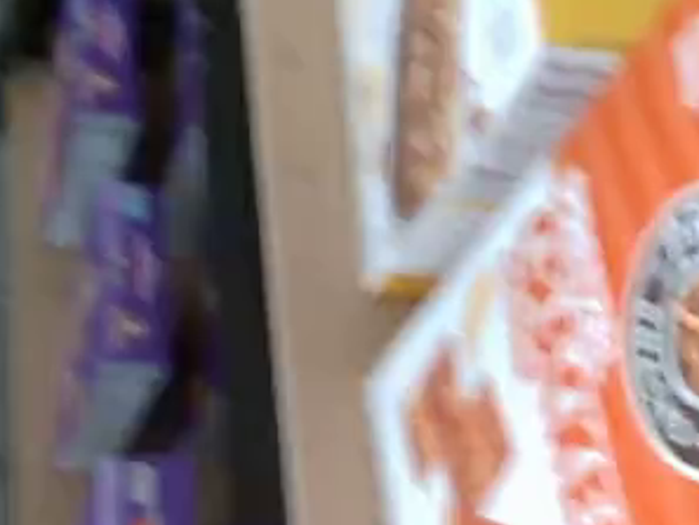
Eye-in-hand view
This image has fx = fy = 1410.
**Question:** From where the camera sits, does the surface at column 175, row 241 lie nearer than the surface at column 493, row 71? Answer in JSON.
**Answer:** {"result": false}

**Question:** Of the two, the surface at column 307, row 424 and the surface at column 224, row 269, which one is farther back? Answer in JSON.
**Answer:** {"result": "surface at column 224, row 269"}

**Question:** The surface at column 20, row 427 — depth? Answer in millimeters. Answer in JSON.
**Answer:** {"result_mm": 1101}

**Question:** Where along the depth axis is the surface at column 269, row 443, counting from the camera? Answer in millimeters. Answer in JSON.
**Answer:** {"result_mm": 444}

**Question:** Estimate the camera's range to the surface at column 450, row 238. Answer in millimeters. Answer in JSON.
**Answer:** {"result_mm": 416}

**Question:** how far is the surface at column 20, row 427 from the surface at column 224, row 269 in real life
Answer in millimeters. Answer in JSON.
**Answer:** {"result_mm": 646}

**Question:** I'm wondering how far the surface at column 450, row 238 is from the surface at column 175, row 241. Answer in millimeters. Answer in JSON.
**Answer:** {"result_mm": 705}

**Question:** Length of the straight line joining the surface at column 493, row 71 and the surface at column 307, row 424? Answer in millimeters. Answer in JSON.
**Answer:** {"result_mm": 123}

